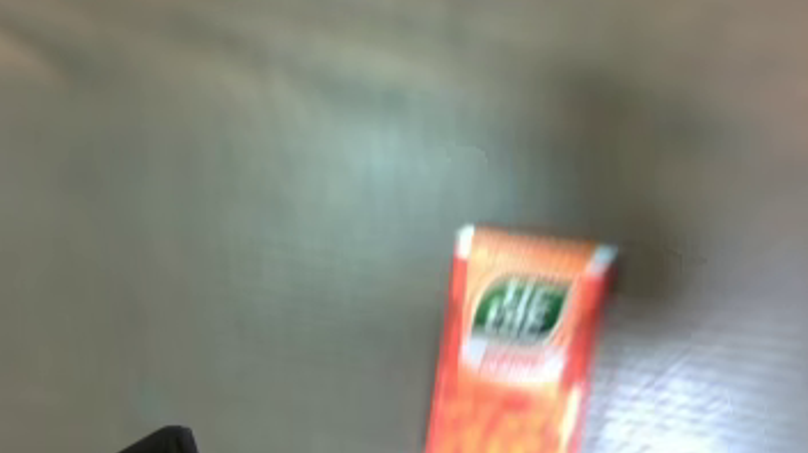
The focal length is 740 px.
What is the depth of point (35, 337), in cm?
20.8
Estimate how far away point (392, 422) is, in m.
0.201
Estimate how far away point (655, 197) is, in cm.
19.4
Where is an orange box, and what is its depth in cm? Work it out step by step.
Location: (518, 364)
Endpoints: (439, 351), (588, 376)
Span in the image = sqrt((588 - 439)**2 + (376 - 351)**2) = 151 px
Actual span ~ 3.8 cm
Depth = focal length * actual span / span in the image = 740 * 3.8 / 151 = 18.6 cm
